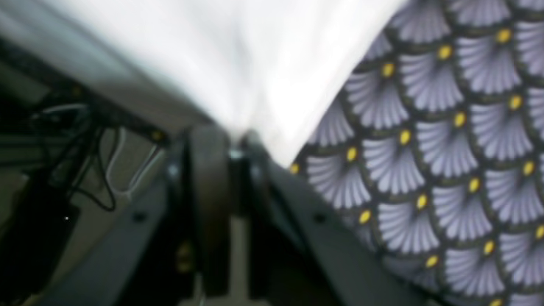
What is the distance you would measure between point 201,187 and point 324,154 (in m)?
0.098

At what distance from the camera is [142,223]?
0.080 m

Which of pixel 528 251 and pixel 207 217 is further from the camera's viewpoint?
pixel 528 251

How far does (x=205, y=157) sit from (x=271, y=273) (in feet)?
0.104

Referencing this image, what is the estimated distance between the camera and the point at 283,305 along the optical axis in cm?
8.8

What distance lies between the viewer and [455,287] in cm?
19.1

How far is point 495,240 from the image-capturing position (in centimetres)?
19.3

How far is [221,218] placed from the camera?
0.092 m

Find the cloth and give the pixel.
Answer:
(216,11)

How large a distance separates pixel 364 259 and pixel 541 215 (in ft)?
0.536

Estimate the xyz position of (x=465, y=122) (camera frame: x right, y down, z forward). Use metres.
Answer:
(0.085, -0.013, 0.191)

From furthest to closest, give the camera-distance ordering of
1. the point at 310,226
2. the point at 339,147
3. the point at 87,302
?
the point at 339,147
the point at 310,226
the point at 87,302

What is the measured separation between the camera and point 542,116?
0.195 meters

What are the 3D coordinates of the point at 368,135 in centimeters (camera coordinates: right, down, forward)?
(4.2, -0.7, 18.5)

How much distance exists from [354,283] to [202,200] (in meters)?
0.041

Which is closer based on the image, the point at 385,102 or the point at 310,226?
the point at 310,226

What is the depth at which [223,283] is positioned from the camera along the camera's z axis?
95 mm

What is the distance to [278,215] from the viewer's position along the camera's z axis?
0.284ft
